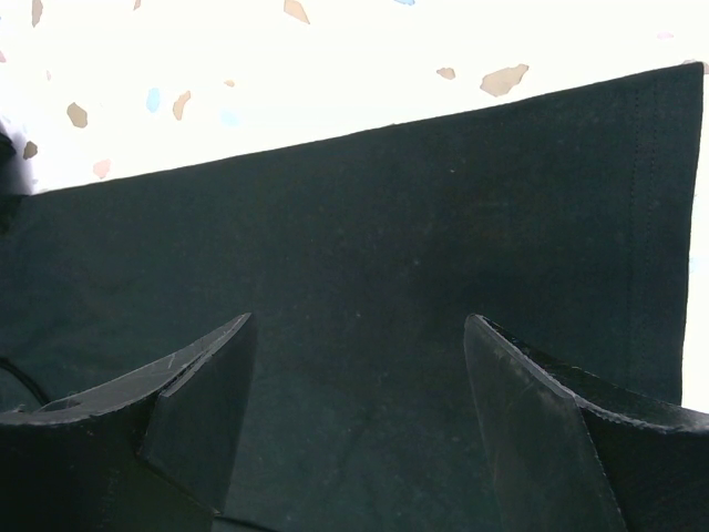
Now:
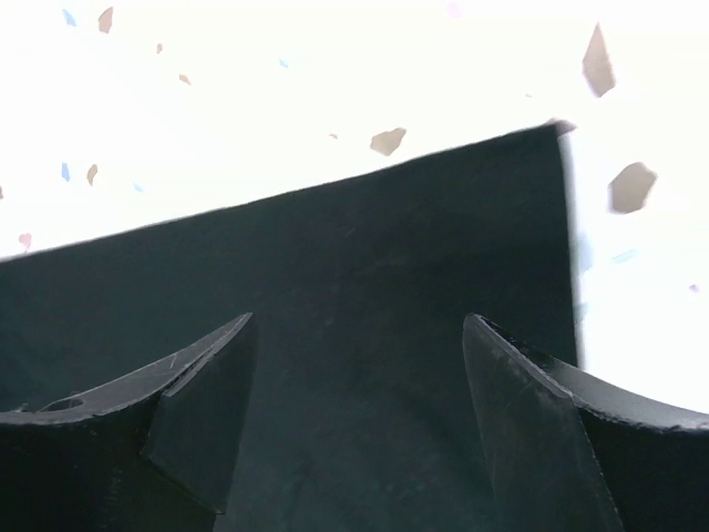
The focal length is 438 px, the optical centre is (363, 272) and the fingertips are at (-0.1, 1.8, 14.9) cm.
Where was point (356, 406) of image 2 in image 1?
[430, 353]
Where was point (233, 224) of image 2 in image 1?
[320, 159]
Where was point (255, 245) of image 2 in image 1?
[342, 181]
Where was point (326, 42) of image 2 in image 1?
out of view
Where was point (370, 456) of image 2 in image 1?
[439, 405]
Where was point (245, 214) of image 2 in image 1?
[335, 148]
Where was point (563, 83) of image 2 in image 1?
out of view
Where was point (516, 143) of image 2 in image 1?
[649, 82]
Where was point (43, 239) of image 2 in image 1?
[122, 167]
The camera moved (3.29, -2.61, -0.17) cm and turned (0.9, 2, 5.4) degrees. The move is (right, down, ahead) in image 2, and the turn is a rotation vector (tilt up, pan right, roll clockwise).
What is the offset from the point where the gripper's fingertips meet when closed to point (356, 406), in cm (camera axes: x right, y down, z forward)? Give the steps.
Match in image 1: (430, 353)
Lens distortion: small
Corrected for the turn = (430, 353) rotated by (-0.9, -2, -5.4) degrees = (422, 354)
Shift in x = 422 - 356 = 66 px
Pixels from centre = 422 - 363 = 59 px
Depth = (focal length * move right - pixels from centre * move ahead) / shift = (438 * 3.29 - 59 * (-0.17)) / 66 = (1441.02 - (-10.03)) / 66 = 1451.05 / 66 = 22.0 cm
Right of the camera = (x - centre x) * depth / focal length = (356 - 363) * 22.0 / 438 = -0.4 cm
Down from the camera = (y - centre y) * depth / focal length = (406 - 272) * 22.0 / 438 = 6.7 cm
From the fingertips = (right, down, depth) - fingertips = (-0.4, 6.7, 22.0) - (-0.1, 1.8, 14.9) = (-0.3, 4.9, 7.1) cm
Would the fingertips close on that exact spot? no
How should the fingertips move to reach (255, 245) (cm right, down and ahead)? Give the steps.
Match in image 1: (342, 181)
Lens distortion: small
Corrected for the turn = (342, 181) rotated by (-0.9, -2, -5.4) degrees = (319, 191)
Shift in x = 319 - 255 = 64 px
Pixels from centre = 319 - 363 = -44 px
Depth = (focal length * move right - pixels from centre * move ahead) / shift = (438 * 3.29 - (-44) * (-0.17)) / 64 = (1441.02 - 7.48) / 64 = 1433.54 / 64 = 22.4 cm
Right of the camera = (x - centre x) * depth / focal length = (255 - 363) * 22.4 / 438 = -5.5 cm
Down from the camera = (y - centre y) * depth / focal length = (245 - 272) * 22.4 / 438 = -1.4 cm
From the fingertips = (right, down, depth) - fingertips = (-5.5, -1.4, 22.4) - (-0.1, 1.8, 14.9) = (-5.4, -3.2, 7.5) cm
Would the fingertips close on that exact spot? no
